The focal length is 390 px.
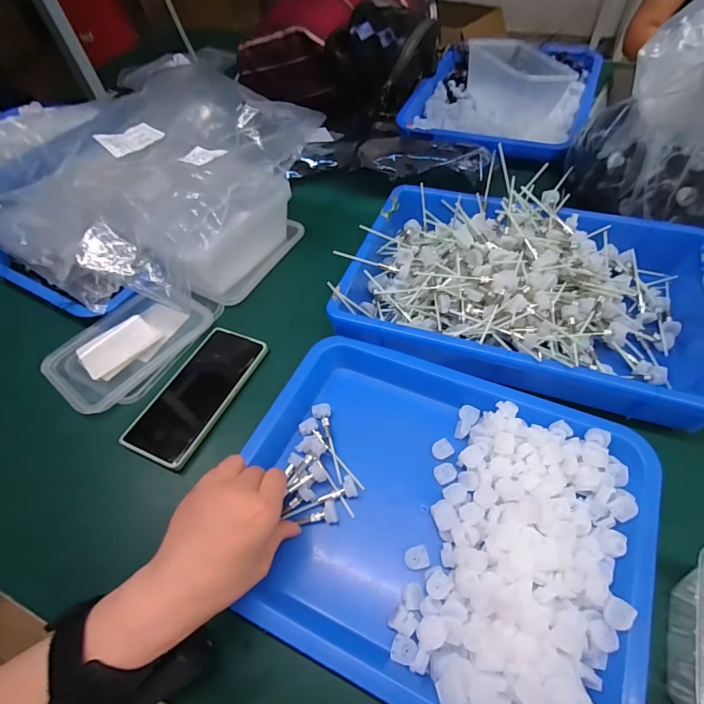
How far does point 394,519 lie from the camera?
32.6 centimetres

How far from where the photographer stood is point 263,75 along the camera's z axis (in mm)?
759

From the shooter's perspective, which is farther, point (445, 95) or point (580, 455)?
point (445, 95)

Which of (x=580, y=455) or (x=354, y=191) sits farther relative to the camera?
(x=354, y=191)

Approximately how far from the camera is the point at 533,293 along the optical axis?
0.392 meters

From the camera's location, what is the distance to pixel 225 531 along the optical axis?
9.77 inches

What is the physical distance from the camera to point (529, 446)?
1.066ft

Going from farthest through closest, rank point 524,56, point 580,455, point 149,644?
point 524,56, point 580,455, point 149,644

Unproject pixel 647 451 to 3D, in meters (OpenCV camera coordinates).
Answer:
(0.246, 0.083, 0.310)

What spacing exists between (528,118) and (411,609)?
28.20 inches

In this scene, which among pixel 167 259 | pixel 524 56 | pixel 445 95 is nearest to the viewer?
pixel 167 259

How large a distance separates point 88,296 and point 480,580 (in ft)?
1.603

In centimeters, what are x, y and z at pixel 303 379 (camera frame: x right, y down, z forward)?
(-4.8, 2.9, 39.0)

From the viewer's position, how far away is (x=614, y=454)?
1.065ft

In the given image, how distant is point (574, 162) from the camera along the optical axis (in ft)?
1.906

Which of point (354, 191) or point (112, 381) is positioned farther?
point (354, 191)

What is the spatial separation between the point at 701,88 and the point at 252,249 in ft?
1.624

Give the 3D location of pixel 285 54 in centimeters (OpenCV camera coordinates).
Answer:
(-11.3, -51.4, 73.4)

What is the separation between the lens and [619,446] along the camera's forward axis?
1.058ft

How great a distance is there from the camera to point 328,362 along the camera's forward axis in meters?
0.411

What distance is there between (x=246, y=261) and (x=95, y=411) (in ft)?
0.792

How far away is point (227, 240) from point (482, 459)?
0.367 m

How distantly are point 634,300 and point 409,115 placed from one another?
498 mm
